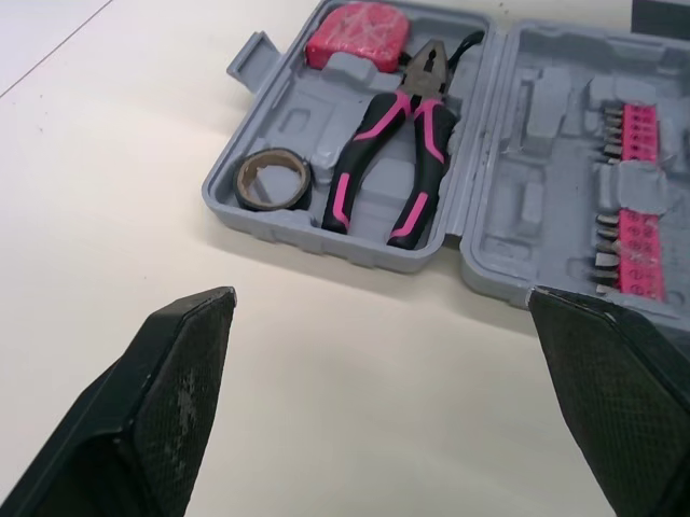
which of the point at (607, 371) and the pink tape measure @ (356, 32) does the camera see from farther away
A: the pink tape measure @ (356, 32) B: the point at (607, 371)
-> A
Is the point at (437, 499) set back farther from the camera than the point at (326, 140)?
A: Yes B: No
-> B
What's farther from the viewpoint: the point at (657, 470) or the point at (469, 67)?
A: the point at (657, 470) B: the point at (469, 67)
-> B
